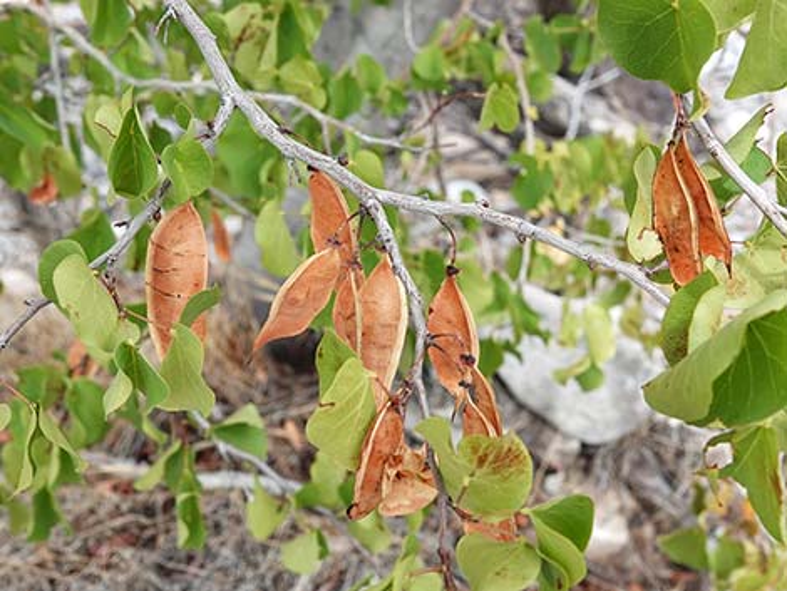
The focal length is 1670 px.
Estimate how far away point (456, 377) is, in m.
0.52
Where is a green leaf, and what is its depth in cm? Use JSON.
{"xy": [481, 469], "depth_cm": 49.2}
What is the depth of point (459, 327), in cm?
52.7
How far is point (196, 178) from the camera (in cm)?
54.6
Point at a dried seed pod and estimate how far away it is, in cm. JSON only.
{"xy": [174, 273], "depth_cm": 53.2}
